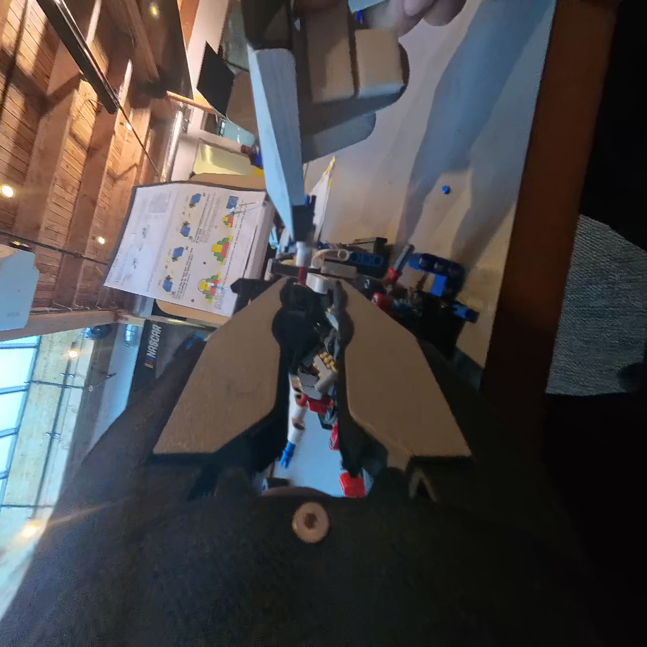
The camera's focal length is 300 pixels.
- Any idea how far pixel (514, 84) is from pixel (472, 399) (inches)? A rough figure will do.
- 5 inches
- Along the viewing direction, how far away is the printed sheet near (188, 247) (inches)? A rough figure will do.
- 27 inches
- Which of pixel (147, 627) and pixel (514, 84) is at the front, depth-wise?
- pixel (147, 627)
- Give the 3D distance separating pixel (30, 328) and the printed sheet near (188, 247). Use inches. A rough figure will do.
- 164 inches
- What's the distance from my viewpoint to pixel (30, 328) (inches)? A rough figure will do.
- 136 inches
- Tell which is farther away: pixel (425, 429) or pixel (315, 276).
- pixel (315, 276)
